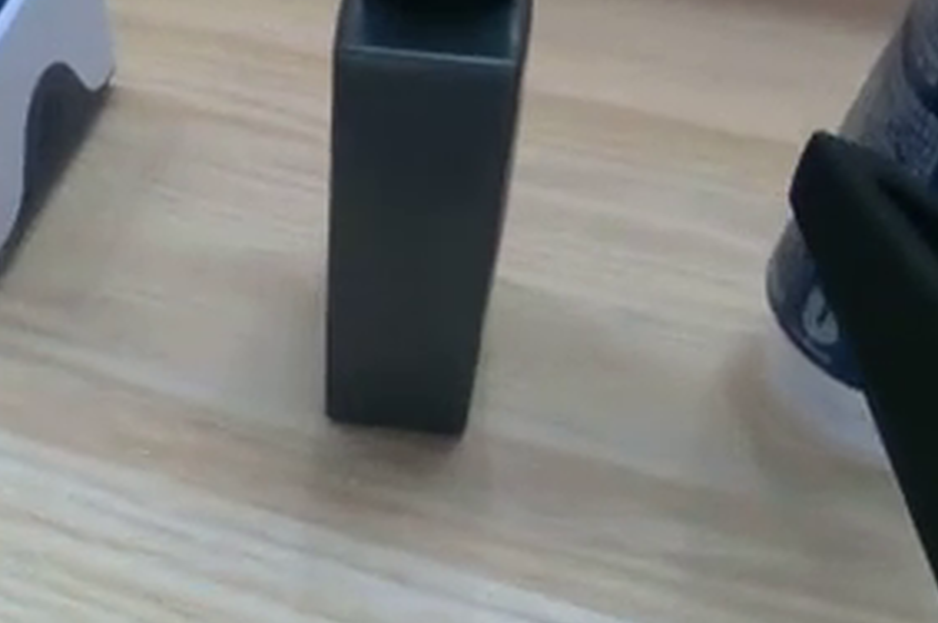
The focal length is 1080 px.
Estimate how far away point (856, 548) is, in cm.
24.3
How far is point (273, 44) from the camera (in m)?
0.396
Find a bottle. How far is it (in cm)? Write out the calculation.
Location: (435, 14)
Edge pixels: (333, 76), (517, 100)
Span in the image = √((517 - 333)² + (100 - 76)²) = 186 px
Physical span ≈ 3.3 cm
Depth = focal length · physical span / span in the image = 1080 · 3.3 / 186 = 19.2 cm
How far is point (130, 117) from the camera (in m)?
0.362
